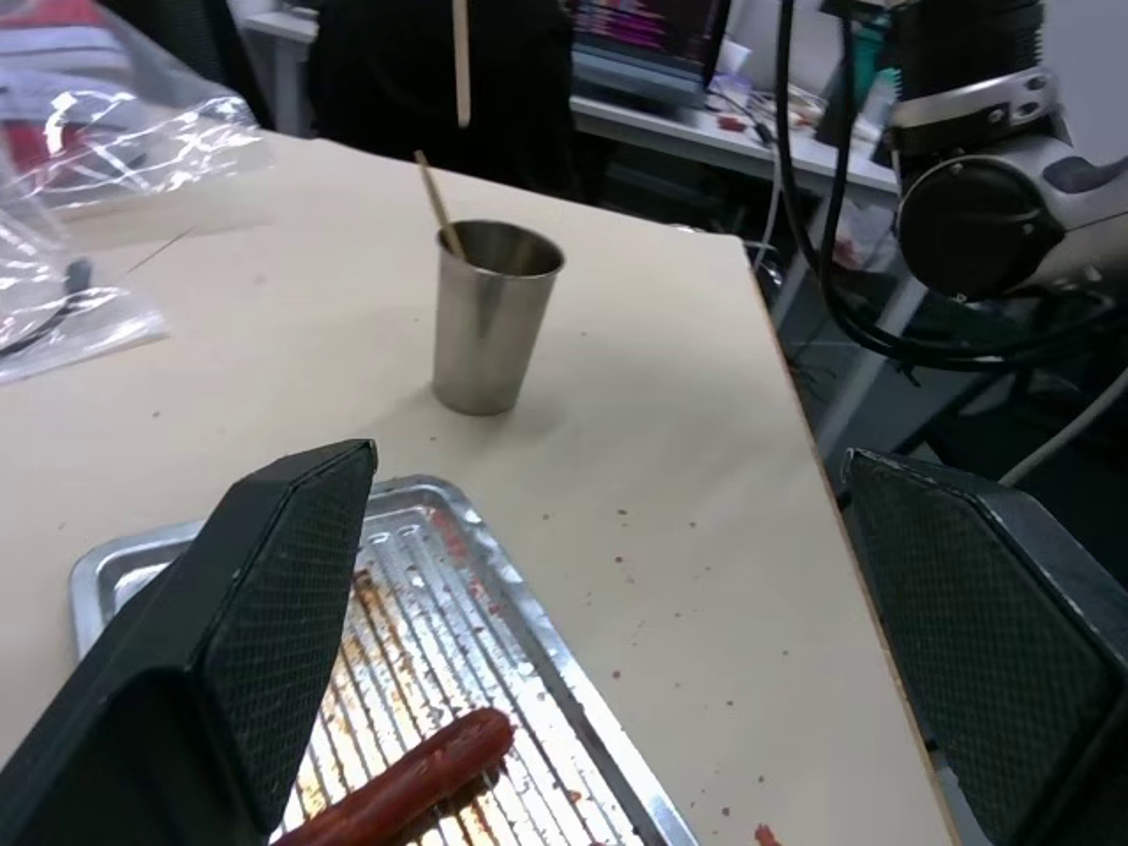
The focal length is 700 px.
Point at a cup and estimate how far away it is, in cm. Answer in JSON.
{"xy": [496, 321], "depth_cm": 33.7}
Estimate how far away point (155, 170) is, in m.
0.44
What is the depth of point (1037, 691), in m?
0.06
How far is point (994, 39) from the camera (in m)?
0.29
